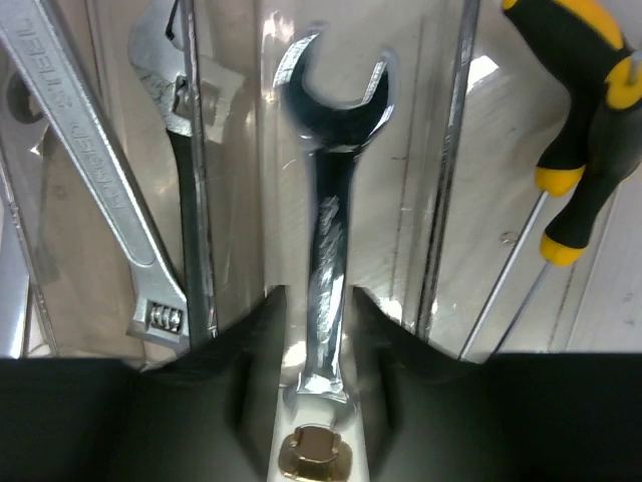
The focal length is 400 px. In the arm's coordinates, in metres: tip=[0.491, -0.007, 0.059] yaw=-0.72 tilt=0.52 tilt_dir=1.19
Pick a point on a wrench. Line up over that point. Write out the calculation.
Wrench: at (34, 32)
Where the gripper would land: (317, 294)
Offset right in the picture ≈ -0.089 m
Offset up in the picture ≈ 0.091 m
Picture right, in the arm's axes = (cos(yaw), sin(yaw)) = (cos(-0.72), sin(-0.72)) = (0.752, -0.659)
Picture up, in the arm's axes = (-sin(yaw), cos(yaw)) = (0.659, 0.752)
Move = offset right × picture right + offset up × picture up = -0.089 × (0.752, -0.659) + 0.091 × (0.659, 0.752) = (-0.007, 0.127) m
Goal = tip + move = (0.491, -0.007) + (-0.007, 0.127) = (0.484, 0.120) m
Distance to move = √((-0.007)² + 0.127²) = 0.127 m
Lined up already (within 0.02 m)? 0.127 ≥ 0.02, so no
